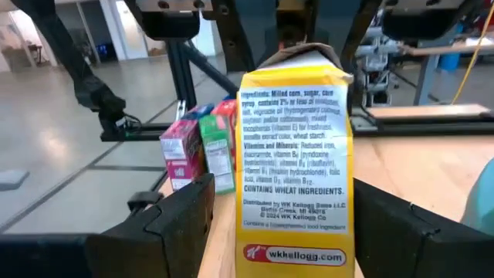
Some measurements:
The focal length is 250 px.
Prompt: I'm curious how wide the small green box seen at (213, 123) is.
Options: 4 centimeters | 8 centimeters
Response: 4 centimeters

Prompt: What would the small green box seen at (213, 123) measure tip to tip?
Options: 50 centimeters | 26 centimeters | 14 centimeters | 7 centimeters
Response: 14 centimeters

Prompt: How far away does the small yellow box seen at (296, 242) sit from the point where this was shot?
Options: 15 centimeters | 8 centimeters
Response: 8 centimeters

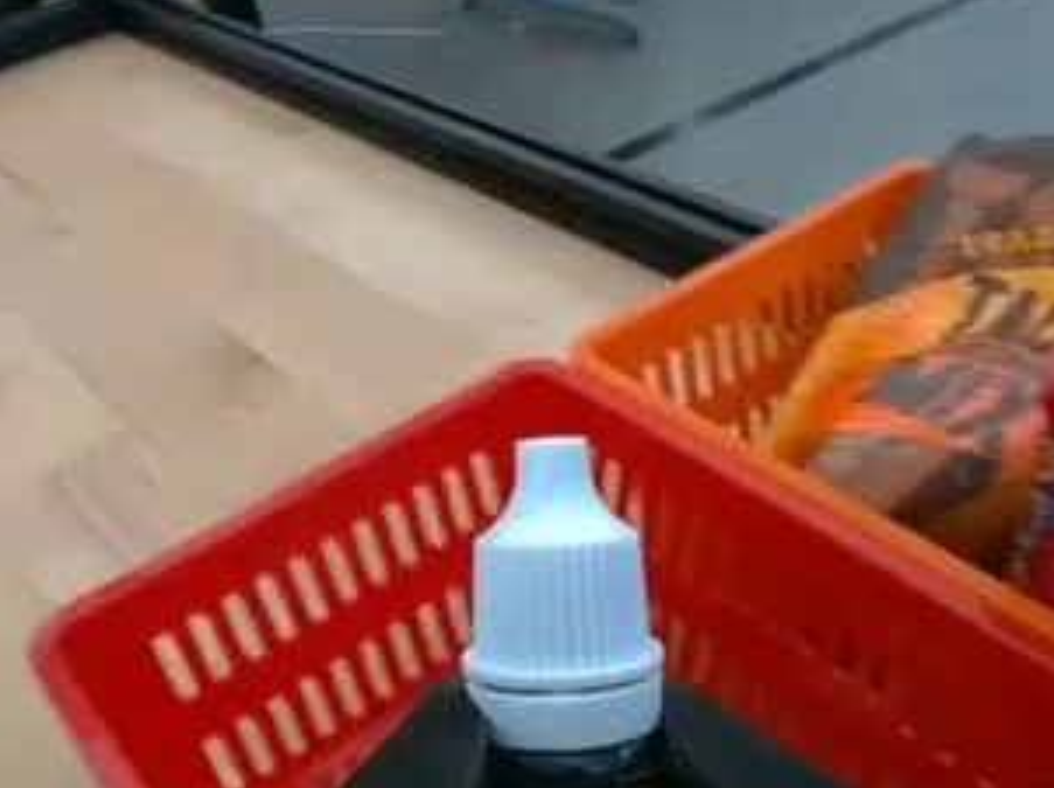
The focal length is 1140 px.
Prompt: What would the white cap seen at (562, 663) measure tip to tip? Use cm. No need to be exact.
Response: 3 centimeters

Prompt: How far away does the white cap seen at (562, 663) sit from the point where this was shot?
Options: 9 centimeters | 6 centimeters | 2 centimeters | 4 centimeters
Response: 9 centimeters

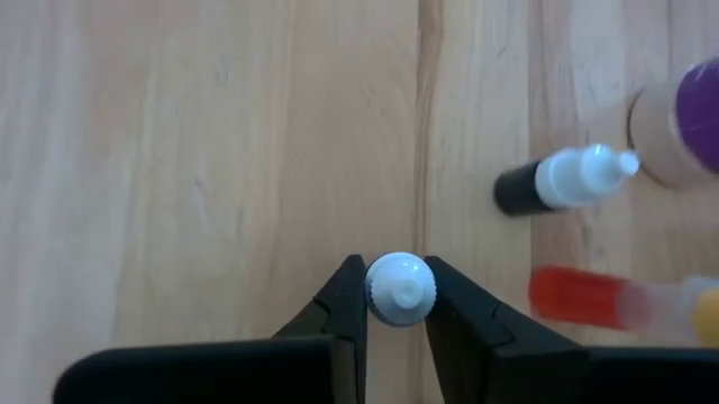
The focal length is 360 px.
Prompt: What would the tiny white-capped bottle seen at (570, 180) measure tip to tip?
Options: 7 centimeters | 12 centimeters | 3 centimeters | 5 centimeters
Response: 5 centimeters

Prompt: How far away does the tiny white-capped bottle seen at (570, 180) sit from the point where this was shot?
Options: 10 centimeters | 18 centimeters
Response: 10 centimeters

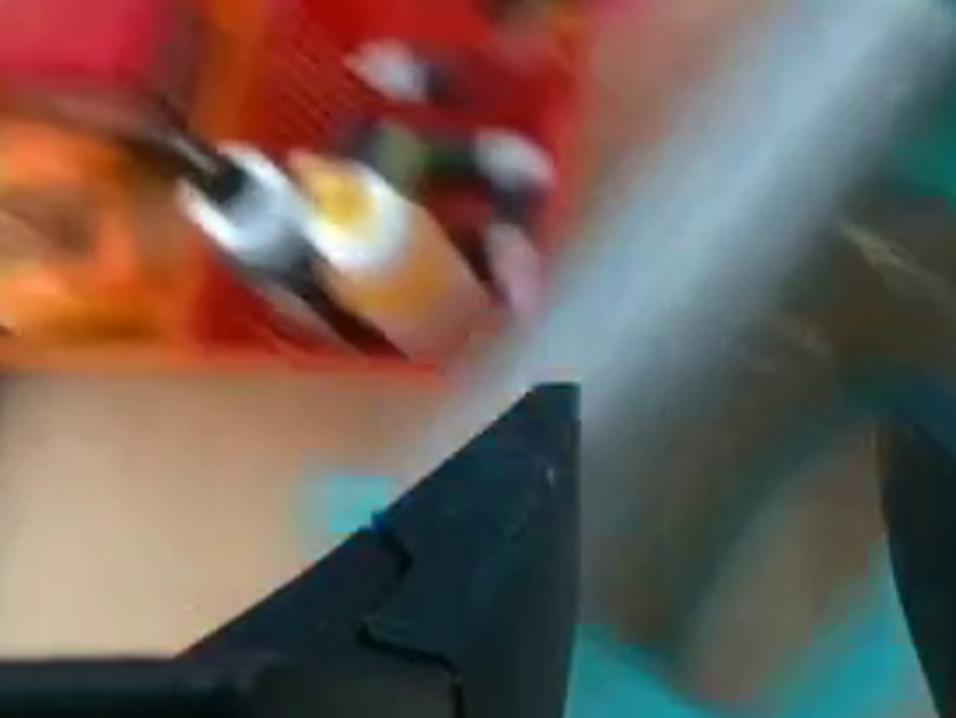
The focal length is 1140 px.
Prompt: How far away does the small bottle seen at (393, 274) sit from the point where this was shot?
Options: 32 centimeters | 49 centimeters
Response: 32 centimeters

